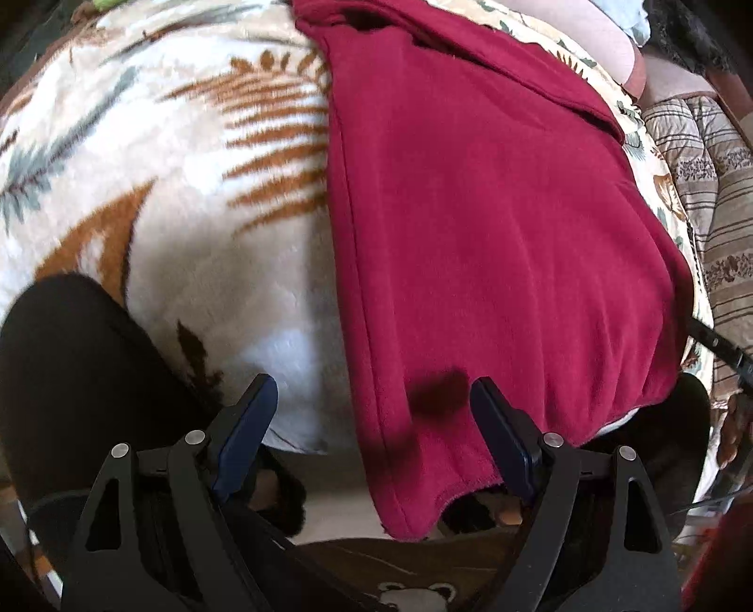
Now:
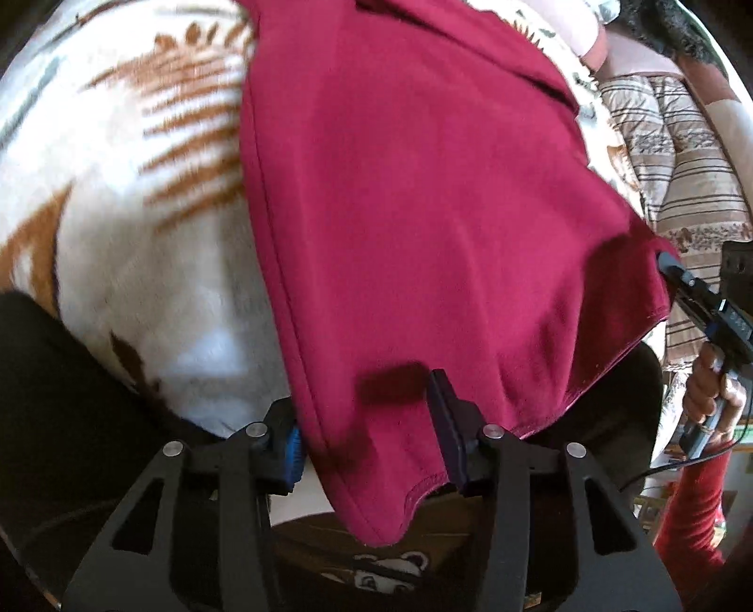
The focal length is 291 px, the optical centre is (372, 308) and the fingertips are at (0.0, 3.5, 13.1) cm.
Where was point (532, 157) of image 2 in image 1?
[584, 186]
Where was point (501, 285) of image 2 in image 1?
[554, 306]
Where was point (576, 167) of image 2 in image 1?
[626, 195]
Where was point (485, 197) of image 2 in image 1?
[542, 221]
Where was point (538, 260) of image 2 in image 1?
[593, 284]
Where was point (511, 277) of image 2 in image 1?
[564, 298]
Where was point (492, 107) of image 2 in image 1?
[545, 136]
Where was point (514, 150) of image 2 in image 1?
[567, 179]
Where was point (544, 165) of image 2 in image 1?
[595, 194]
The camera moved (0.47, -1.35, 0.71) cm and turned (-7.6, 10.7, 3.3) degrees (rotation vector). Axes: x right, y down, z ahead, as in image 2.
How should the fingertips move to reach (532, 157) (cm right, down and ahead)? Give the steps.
Same point in image 1: (584, 186)
Lens distortion: too large to triangulate
Depth by eye ≈ 14.8 cm
Right of the camera ≈ 10.3 cm
Down from the camera ≈ -9.7 cm
Offset = (right, down, depth) − fingertips = (10.3, -9.7, 14.8) − (0.0, 3.5, 13.1) = (10.3, -13.2, 1.7) cm
Would closing now pinch that exact spot? no
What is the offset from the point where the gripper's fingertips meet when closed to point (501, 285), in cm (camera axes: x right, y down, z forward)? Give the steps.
Same point in image 1: (554, 306)
Lens distortion: noticeable, but triangulation still works here
Without the rotation = (554, 306) rotated by (7.6, -10.7, -3.3) degrees = (486, 261)
Shift in y = 261 − 285 = -24 px
Pixels from centre = 261 − 308 = -47 px
Depth = (focal length × move down − pixels from centre × move ahead) ÷ shift = (291 × (-1.35) − (-47) × 0.71) ÷ (-24) = (-392.85 − (-33.37)) ÷ (-24) = -359.48 ÷ (-24) = 15.0 cm
Right of the camera ≈ 7.1 cm
Down from the camera ≈ -1.3 cm
Offset = (right, down, depth) − fingertips = (7.1, -1.3, 15.0) − (0.0, 3.5, 13.1) = (7.1, -4.8, 1.9) cm
Would closing now pinch that exact spot? no
